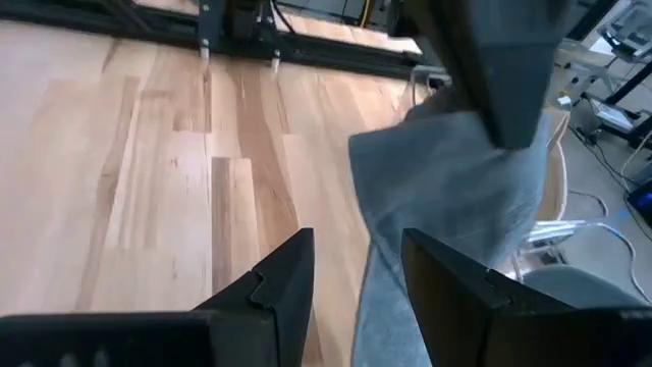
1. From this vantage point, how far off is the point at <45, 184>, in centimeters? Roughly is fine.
I'd estimate 30 cm.
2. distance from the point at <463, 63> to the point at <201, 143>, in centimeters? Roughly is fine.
Approximately 34 cm.
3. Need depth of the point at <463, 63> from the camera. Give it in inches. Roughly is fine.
It's 5 in away.
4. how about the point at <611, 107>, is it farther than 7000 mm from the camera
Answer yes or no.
no
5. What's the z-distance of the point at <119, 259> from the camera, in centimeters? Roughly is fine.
About 28 cm from the camera.
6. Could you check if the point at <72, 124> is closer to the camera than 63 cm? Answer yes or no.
yes
